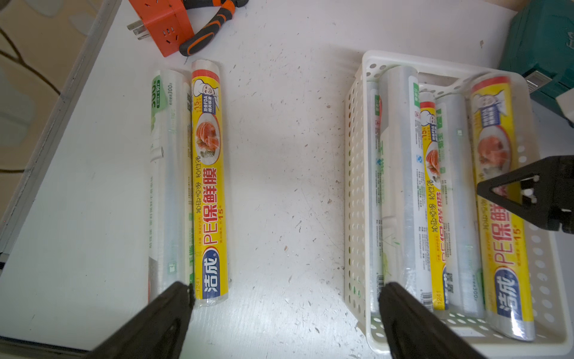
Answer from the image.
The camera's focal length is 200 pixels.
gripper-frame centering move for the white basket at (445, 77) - 24.8 cm right and 7.8 cm up
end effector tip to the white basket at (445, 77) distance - 38.3 cm
